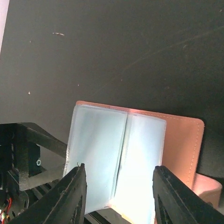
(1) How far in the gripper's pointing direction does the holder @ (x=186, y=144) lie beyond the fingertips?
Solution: Approx. 1.8 in
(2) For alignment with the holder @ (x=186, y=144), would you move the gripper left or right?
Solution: Right
